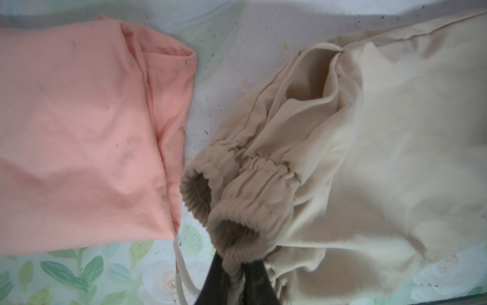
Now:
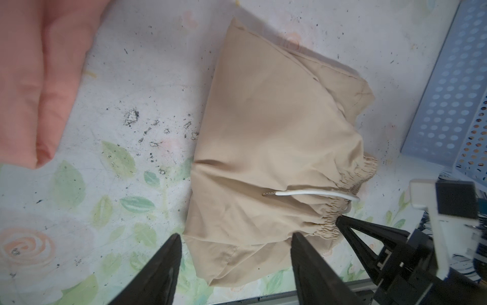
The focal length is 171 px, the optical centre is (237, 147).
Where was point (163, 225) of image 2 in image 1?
hidden
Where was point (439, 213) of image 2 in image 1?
moved
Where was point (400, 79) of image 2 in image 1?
out of view
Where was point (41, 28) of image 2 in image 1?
[157, 145]
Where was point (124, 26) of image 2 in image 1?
[201, 114]
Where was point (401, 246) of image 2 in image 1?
moved
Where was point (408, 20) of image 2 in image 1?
out of view
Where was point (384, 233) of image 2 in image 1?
moved
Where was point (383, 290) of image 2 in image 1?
moved
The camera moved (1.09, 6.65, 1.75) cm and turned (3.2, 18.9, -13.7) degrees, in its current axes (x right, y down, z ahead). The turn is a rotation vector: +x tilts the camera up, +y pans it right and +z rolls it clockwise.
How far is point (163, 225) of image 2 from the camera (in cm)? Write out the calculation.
In image 1: hidden, so can't triangulate
Depth by eye ≈ 21.8 cm
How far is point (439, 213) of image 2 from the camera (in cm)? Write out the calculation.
In image 1: it moved, so can't triangulate
Depth by eye ≈ 17.6 cm
